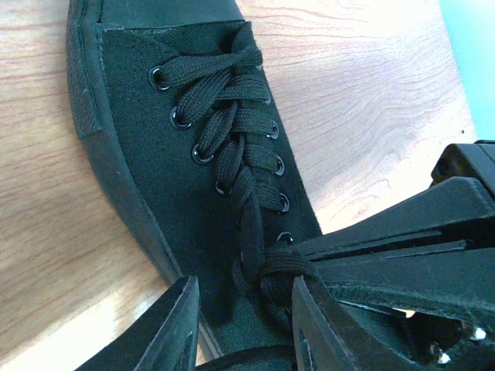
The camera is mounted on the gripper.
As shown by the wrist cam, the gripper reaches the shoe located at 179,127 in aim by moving up.
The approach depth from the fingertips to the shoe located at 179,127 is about 1.8in.
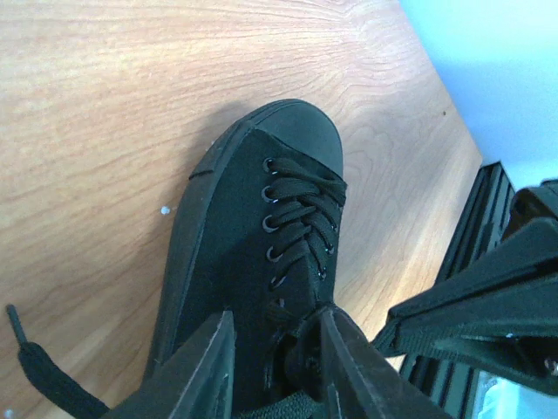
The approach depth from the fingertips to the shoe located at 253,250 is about 2.4in.
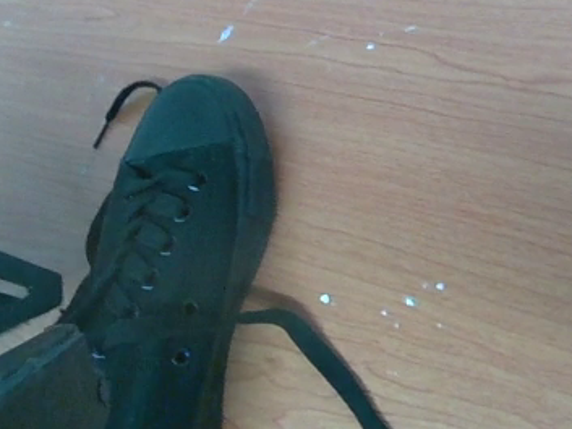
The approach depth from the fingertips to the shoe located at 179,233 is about 6.6in.
